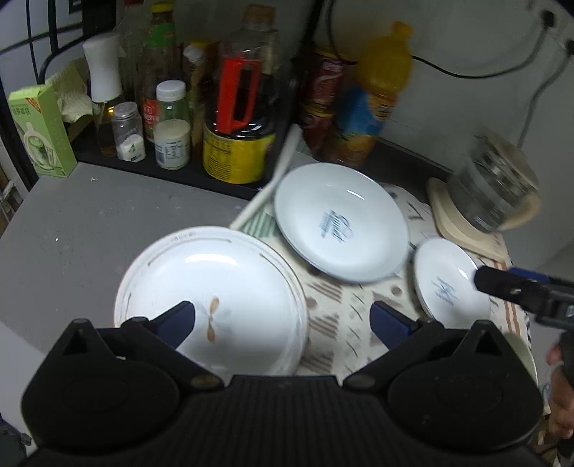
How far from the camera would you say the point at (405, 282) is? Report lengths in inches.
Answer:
Roughly 14.0 inches from the viewpoint.
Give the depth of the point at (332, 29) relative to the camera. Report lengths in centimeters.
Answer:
It's about 32.6 centimeters away.
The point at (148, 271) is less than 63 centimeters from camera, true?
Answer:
yes
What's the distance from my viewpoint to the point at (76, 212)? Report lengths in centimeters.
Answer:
Roughly 30.4 centimeters.
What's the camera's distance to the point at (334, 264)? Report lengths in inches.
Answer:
It's about 13.5 inches away.
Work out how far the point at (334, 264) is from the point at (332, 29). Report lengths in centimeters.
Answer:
Around 36.9 centimeters.
